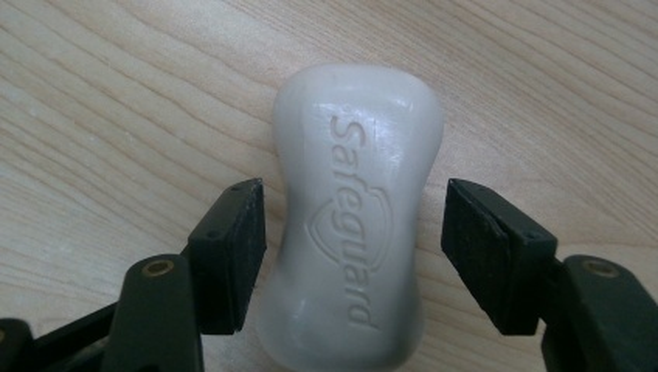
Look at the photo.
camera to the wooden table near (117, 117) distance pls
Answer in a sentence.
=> That's 11.6 centimeters.
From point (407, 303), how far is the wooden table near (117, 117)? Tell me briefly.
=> ~11.2 centimeters
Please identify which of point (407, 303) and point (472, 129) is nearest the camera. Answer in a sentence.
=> It looks like point (407, 303) is nearer.
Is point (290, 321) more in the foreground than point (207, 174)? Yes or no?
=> yes
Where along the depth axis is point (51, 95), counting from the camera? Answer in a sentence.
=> The depth is 11.6 centimeters.
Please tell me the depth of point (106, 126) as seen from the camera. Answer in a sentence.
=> It's about 11.6 centimeters away.
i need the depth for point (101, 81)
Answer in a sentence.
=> I'd say 11.6 centimeters.
